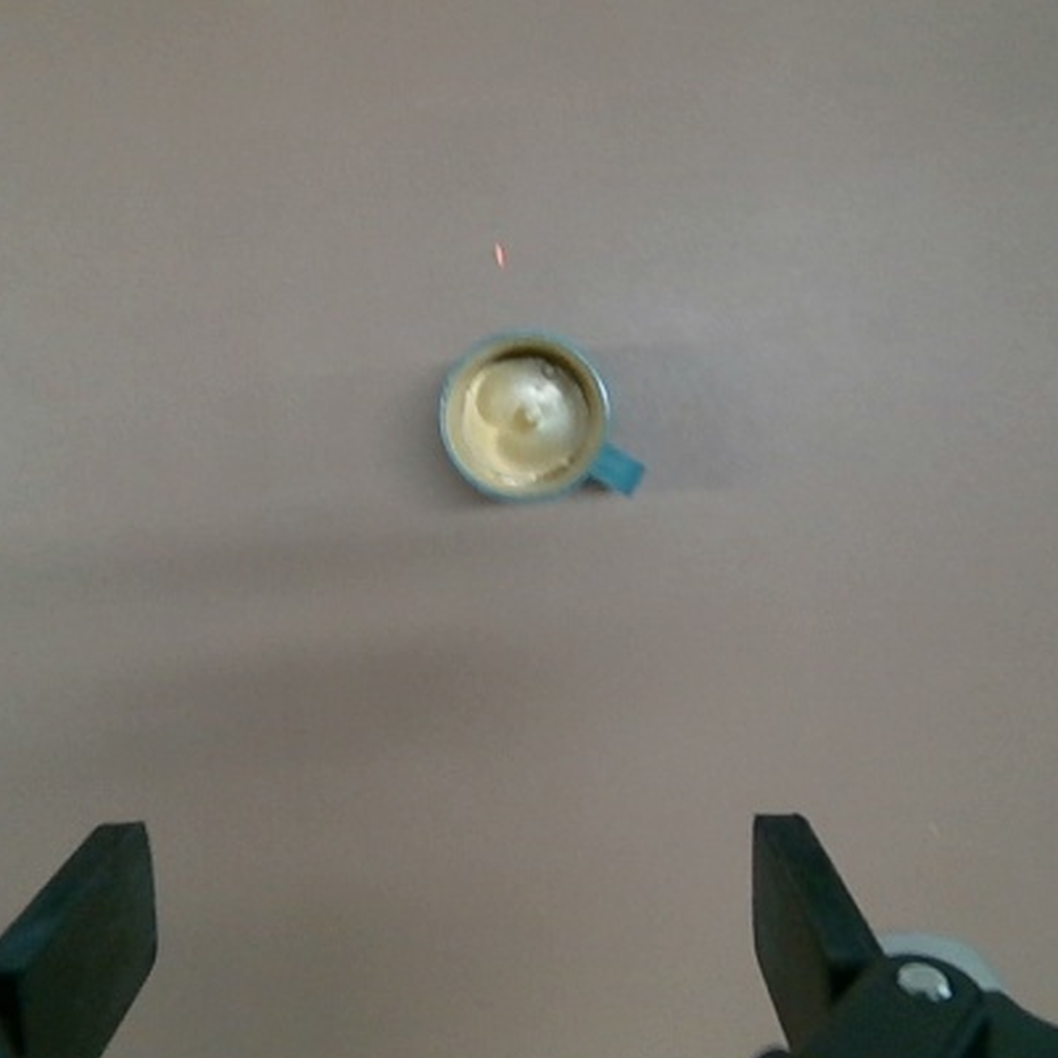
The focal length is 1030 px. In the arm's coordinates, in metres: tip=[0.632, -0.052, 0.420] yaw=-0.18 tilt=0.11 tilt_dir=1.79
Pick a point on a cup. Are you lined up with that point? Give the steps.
Cup: pixel (523, 407)
Where the gripper would land: (528, 560)
Error right in the image ≈ -0.001 m
Error up in the image ≈ 0.088 m
Image right, in the arm's axes = (cos(yaw), sin(yaw)) = (cos(-0.18), sin(-0.18)) = (0.984, -0.179)
Image up, in the arm's axes = (-sin(yaw), cos(yaw)) = (0.179, 0.984)
Move = error right × image right + error up × image up = -0.001 × (0.984, -0.179) + 0.088 × (0.179, 0.984) = (0.015, 0.087) m
Goal = tip + move = (0.632, -0.052) + (0.015, 0.087) = (0.647, 0.035) m
Distance to move = √(0.015² + 0.087²) = 0.088 m
Lined up (within 0.02 m)? 0.088 ≥ 0.02, so no
